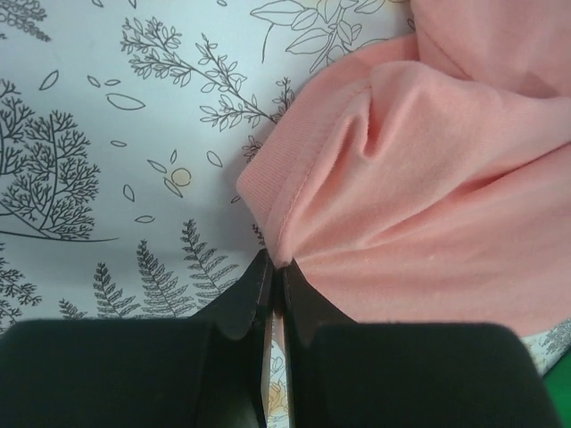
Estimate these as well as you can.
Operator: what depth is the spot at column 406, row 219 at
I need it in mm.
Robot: 146 mm
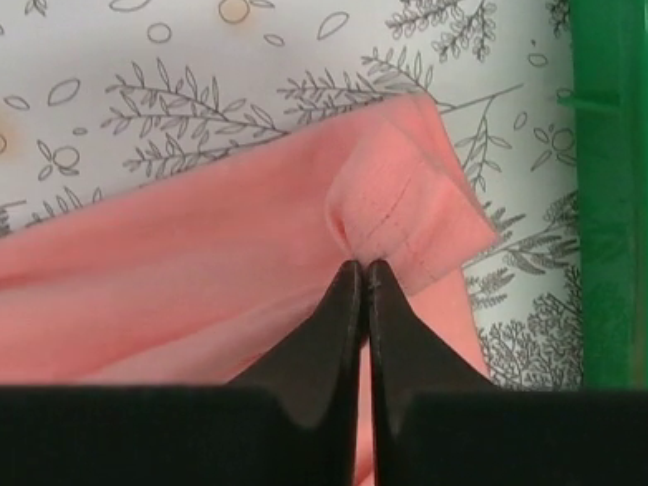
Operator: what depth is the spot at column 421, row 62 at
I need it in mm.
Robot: 200 mm
